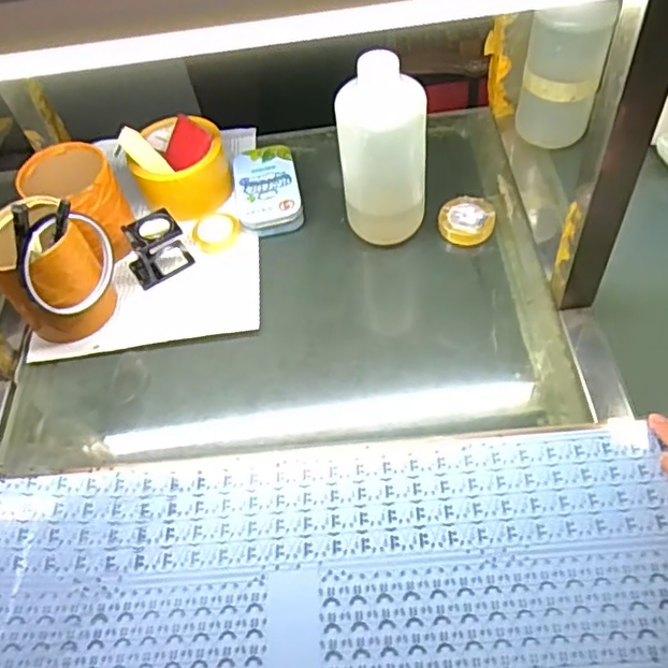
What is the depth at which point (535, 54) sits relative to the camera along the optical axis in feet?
2.007

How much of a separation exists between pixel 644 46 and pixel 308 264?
336mm

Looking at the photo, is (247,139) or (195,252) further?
(247,139)

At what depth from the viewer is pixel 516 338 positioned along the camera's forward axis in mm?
539

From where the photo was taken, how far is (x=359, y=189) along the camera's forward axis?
1.871ft

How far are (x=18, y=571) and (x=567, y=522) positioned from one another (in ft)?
1.242

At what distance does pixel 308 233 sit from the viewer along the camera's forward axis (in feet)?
2.069

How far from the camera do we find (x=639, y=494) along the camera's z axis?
447 mm

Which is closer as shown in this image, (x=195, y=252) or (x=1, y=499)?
(x=1, y=499)

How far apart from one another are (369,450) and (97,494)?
0.206 metres

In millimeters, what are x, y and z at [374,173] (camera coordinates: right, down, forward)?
(35, -139, 551)

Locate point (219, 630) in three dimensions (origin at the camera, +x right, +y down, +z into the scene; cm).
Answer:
(-7.6, 19.6, 42.2)

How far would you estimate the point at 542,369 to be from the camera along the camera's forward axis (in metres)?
0.518

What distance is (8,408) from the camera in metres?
0.558

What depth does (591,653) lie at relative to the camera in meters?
0.392

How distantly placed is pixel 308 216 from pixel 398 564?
35.1 cm

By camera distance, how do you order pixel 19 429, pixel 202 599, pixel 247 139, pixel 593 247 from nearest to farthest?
pixel 202 599 < pixel 593 247 < pixel 19 429 < pixel 247 139

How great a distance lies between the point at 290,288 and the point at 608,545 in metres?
0.334

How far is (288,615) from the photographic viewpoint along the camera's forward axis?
16.64 inches

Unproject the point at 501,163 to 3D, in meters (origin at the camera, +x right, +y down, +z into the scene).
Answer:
(0.177, -0.181, 0.678)

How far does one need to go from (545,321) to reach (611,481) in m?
0.148

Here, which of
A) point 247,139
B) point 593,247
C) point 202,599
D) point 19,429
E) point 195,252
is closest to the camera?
point 202,599

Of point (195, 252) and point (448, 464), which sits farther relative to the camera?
point (195, 252)
